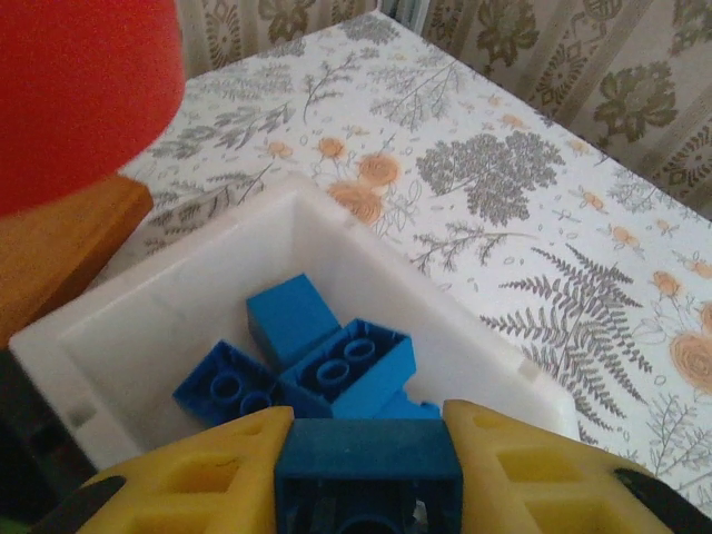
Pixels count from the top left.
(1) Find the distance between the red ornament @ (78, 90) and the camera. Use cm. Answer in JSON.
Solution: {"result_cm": 6.0}
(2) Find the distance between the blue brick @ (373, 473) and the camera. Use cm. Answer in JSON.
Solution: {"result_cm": 7.4}
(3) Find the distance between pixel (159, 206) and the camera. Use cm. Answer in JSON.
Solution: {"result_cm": 26.4}
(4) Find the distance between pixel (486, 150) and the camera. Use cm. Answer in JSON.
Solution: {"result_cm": 34.4}
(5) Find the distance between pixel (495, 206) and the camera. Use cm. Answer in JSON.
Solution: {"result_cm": 31.0}
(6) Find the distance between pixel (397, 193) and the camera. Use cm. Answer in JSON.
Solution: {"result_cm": 30.2}
